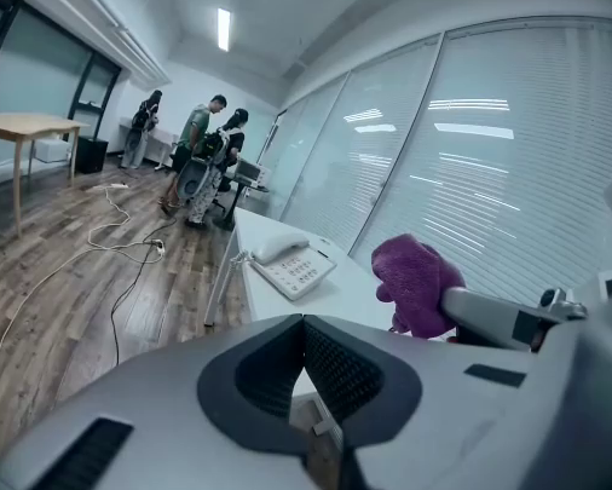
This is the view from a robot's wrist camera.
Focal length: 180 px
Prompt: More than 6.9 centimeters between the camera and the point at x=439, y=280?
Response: Yes

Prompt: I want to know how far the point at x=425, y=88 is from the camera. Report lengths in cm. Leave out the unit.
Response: 71.0

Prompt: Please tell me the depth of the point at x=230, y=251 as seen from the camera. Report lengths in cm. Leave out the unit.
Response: 88.2

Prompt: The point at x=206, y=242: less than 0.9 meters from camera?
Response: No

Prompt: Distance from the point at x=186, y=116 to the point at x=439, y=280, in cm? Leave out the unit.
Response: 514.2

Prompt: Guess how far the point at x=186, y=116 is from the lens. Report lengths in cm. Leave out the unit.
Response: 318.2

